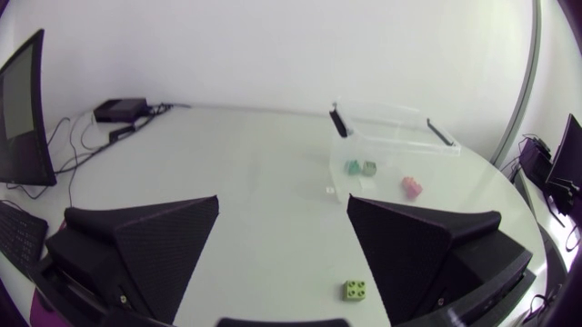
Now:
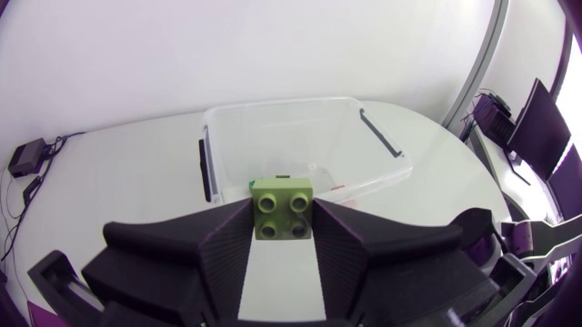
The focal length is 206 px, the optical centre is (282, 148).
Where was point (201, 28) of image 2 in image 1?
[316, 50]
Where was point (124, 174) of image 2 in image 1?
[237, 140]
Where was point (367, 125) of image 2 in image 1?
[431, 129]
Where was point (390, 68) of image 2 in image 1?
[449, 107]
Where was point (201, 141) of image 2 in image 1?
[332, 112]
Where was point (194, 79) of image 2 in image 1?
[303, 88]
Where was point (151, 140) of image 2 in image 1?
[261, 124]
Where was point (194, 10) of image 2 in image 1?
[313, 35]
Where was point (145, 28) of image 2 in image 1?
[274, 39]
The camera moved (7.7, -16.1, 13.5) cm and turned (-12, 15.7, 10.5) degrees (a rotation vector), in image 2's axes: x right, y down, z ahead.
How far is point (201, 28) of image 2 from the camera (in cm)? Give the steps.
Match in image 1: (316, 50)
Lens distortion: too large to triangulate
Depth ≈ 41.6 cm
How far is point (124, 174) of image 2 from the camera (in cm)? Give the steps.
Match in image 1: (237, 140)
Lens distortion: too large to triangulate
Depth ≈ 37.6 cm
